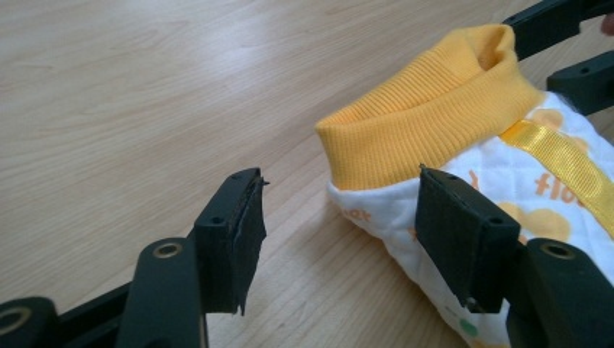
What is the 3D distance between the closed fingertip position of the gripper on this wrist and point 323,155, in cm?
8.0

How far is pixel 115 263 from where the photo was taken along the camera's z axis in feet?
0.470

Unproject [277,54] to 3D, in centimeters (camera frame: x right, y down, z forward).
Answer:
(-2.3, -9.2, 24.0)

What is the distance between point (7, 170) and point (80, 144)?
0.112 feet

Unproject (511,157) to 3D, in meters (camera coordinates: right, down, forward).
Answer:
(0.071, -0.006, 0.108)

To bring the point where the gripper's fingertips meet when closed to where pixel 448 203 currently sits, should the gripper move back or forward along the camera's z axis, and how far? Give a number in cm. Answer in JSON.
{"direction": "back", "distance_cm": 3.5}

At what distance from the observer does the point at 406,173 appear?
97 millimetres

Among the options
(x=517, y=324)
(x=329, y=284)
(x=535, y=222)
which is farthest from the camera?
(x=329, y=284)

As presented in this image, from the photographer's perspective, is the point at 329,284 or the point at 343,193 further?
the point at 329,284

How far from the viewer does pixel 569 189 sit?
0.103 meters

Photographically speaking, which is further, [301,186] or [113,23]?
[113,23]

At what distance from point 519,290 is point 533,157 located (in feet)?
0.205

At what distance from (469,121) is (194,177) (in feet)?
0.447

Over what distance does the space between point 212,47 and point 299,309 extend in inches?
7.69

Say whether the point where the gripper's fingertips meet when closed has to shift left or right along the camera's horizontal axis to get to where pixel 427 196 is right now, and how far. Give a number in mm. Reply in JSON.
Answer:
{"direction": "right", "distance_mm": 24}

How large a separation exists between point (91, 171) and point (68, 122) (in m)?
0.041

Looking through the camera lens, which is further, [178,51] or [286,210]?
[178,51]

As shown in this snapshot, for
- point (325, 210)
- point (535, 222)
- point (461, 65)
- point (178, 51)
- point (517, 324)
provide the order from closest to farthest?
point (517, 324)
point (535, 222)
point (461, 65)
point (325, 210)
point (178, 51)

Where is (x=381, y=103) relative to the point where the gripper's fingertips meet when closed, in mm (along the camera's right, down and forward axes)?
(19, -35, 8)

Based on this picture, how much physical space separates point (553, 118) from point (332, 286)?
0.378 ft

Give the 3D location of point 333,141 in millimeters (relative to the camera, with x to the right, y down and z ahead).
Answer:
(9, -11, 103)

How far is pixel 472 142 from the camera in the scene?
0.112m

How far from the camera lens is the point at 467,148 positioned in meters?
0.112

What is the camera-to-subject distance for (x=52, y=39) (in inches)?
8.67

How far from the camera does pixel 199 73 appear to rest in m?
0.219

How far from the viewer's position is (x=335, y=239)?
6.39 inches

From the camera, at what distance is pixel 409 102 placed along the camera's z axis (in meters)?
0.120
